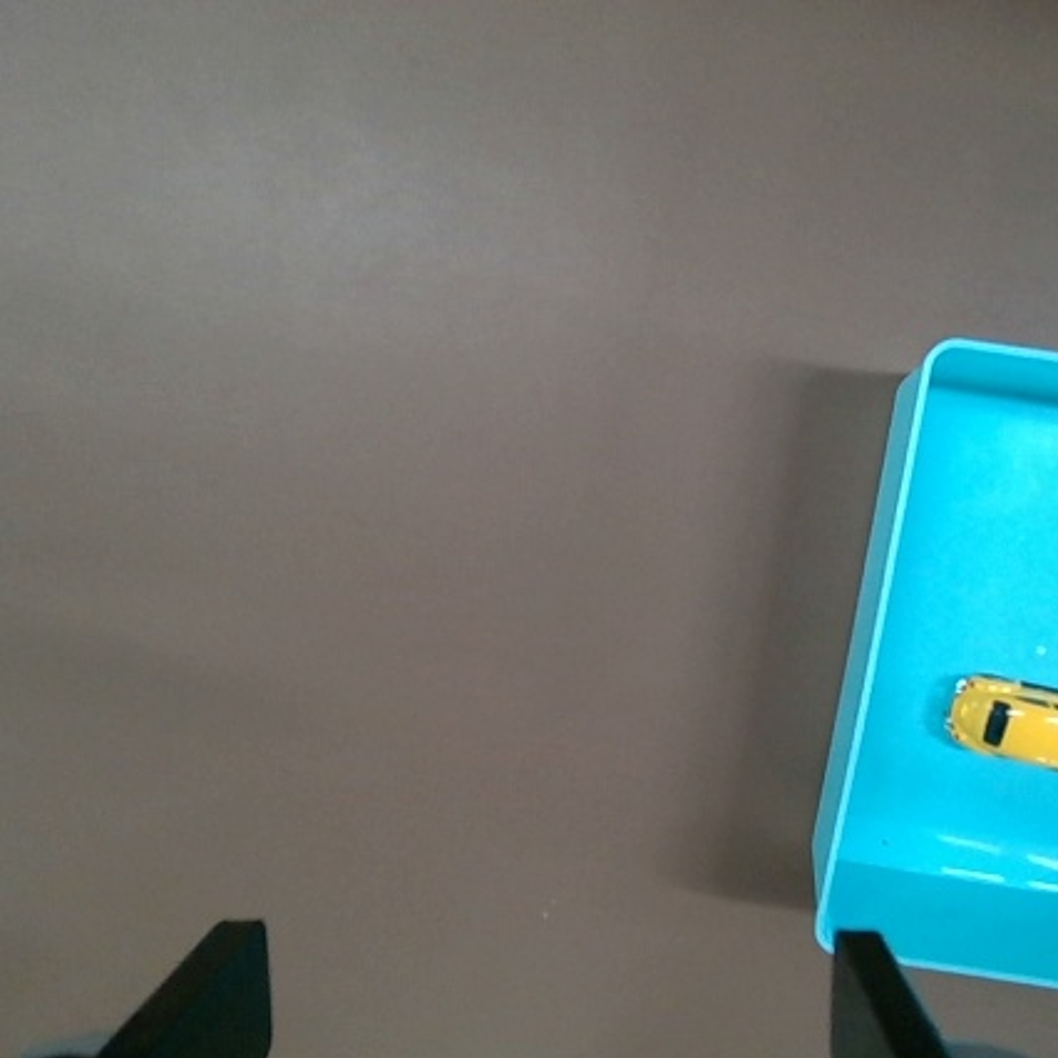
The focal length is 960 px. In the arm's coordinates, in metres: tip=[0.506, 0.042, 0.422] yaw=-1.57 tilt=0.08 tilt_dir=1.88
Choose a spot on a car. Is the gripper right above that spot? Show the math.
Car: at (1004, 718)
Where the gripper would land: (654, 598)
Error right in the picture ~ 0.201 m
Error up in the picture ~ -0.065 m
Picture right, in the arm's axes = (cos(yaw), sin(yaw)) = (cos(-1.57), sin(-1.57)) = (0.001, -1.000)
Picture up, in the arm's axes = (-sin(yaw), cos(yaw)) = (1.000, 0.001)
Move = error right * picture right + error up * picture up = 0.201 * (0.001, -1.000) + (-0.065) * (1.000, 0.001) = (-0.065, -0.201) m
Target = tip + move = (0.506, 0.042) + (-0.065, -0.201) = (0.441, -0.159) m
Length of the move = sqrt((-0.065)**2 + (-0.201)**2) = 0.211 m
Lined up (within 0.02 m)? 0.211 >= 0.02, so no
